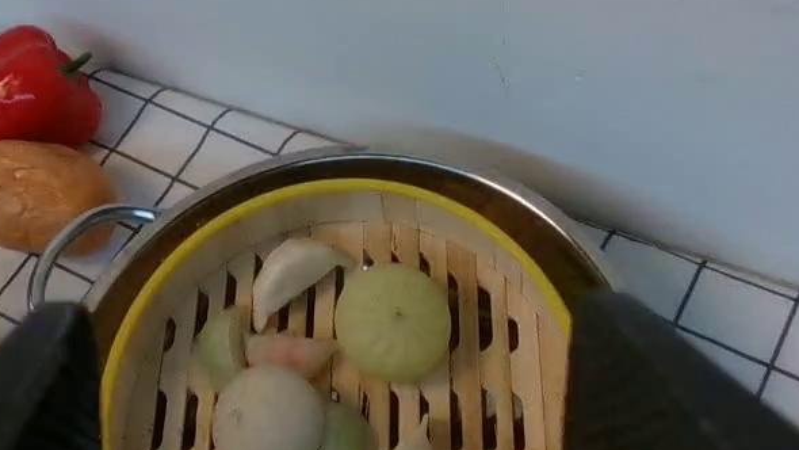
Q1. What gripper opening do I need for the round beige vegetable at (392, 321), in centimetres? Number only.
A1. 5.2

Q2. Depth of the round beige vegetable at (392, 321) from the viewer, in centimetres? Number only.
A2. 55.1

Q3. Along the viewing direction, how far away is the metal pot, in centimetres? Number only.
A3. 57.6

